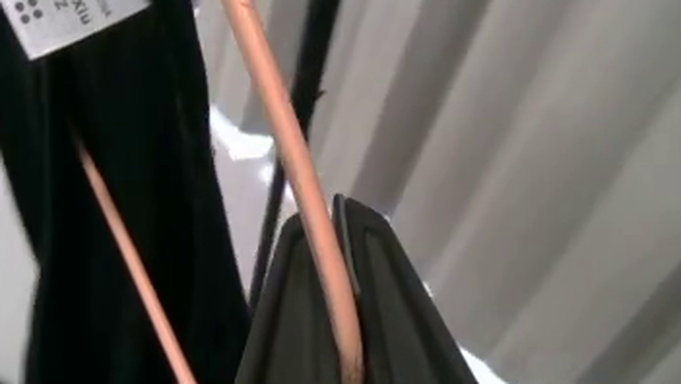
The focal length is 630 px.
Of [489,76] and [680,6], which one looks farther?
[489,76]

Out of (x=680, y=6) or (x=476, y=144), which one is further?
(x=476, y=144)

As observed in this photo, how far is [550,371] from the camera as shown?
1.265m

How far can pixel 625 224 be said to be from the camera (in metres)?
1.078

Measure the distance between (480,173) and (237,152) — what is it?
70.9 cm

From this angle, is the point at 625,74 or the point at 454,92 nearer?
the point at 625,74

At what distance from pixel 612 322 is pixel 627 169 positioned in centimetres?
27.8

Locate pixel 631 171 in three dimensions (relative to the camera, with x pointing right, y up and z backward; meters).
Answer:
(0.460, 0.031, -1.053)

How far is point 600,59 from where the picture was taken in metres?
1.046

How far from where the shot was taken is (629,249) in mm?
1081

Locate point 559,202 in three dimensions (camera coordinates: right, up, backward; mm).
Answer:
(384, -20, -1157)

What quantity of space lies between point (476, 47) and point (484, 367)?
2.215ft

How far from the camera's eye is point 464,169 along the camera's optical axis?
51.42 inches

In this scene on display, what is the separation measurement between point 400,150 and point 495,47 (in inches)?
13.27

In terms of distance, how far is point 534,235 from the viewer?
121.1 centimetres

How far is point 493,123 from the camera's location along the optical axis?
1.227 m

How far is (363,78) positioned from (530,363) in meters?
0.698

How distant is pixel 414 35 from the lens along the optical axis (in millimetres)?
1287

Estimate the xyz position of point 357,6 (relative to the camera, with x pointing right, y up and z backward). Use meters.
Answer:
(0.032, 0.398, -1.391)

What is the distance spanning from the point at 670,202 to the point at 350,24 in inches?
29.06

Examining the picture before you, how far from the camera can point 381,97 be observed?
138.5cm
